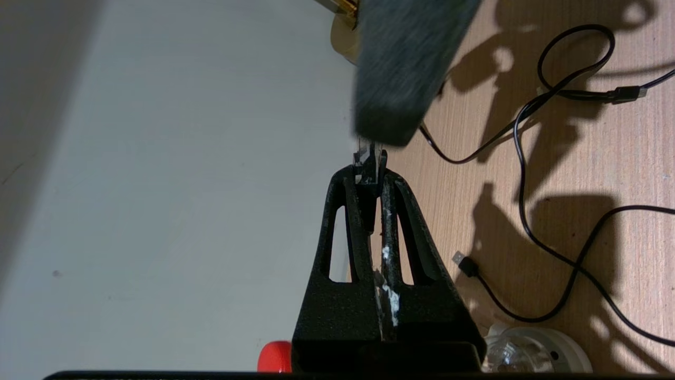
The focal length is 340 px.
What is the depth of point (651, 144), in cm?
27.6
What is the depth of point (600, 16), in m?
0.335
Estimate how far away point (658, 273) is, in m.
0.253
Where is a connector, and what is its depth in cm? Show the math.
Position in the image: (467, 265)
Edges: (455, 253), (476, 274)
Span in pixels = √((476 − 455)² + (274 − 253)²) = 30 px
Physical span ≈ 3.4 cm
Depth = focal length × physical span / span in pixels = 340 × 3.4 / 30 = 38.5 cm
